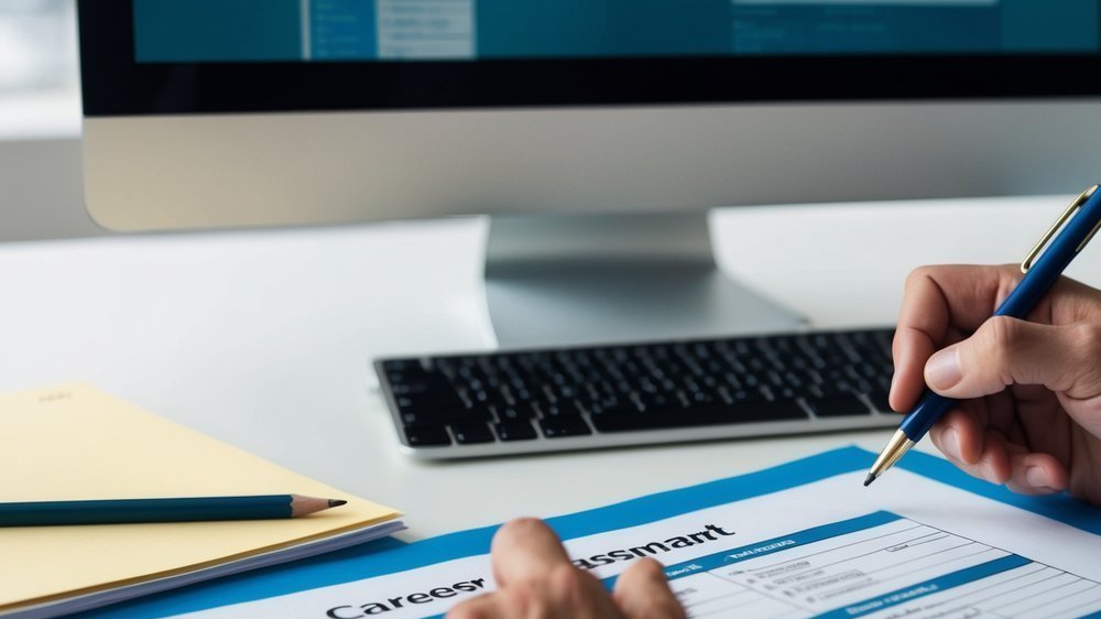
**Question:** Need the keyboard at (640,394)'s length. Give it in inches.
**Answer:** Roughly 8.6 inches

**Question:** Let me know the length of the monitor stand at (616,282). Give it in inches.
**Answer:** Roughly 6.7 inches

